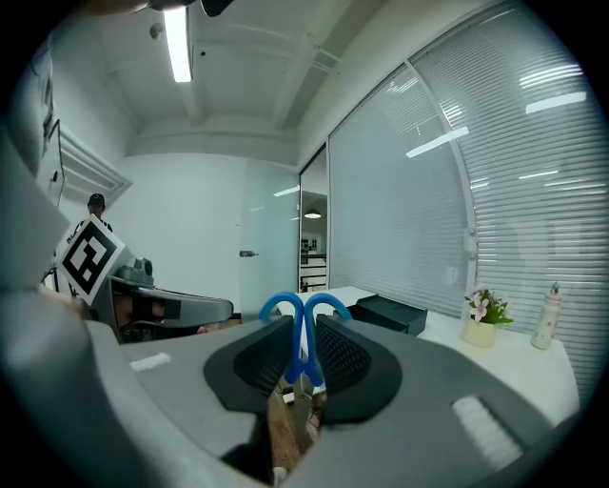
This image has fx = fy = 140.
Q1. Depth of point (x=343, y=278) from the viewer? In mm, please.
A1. 1255

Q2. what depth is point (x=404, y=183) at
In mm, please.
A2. 735

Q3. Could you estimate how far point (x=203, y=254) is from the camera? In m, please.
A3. 1.769

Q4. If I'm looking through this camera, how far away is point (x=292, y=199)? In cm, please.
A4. 236.3

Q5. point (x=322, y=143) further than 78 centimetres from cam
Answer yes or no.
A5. yes

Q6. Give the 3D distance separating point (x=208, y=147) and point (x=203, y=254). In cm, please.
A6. 180.5

